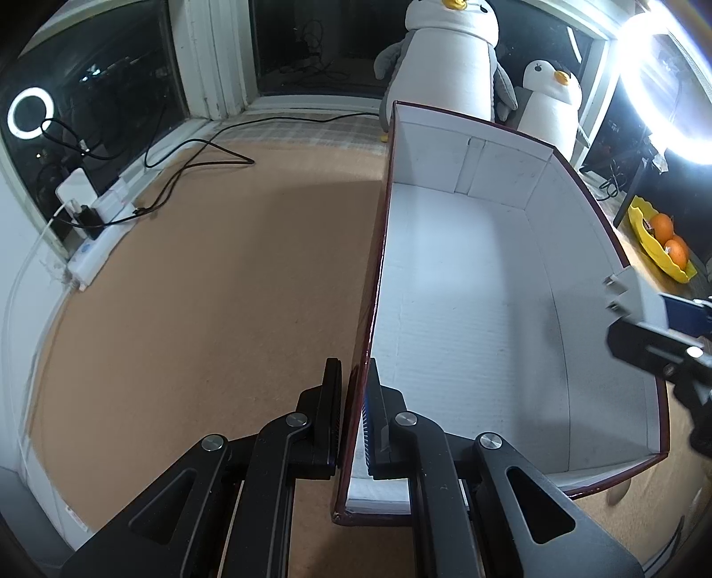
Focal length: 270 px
Of the two, pixel column 132, row 191 and pixel column 241, row 381, the farther is pixel column 132, row 191.
The camera sees pixel column 134, row 319 at a depth of 0.20 meters.
Given pixel column 518, row 419 and pixel column 525, row 229, the farther one from the lens is pixel column 525, row 229.
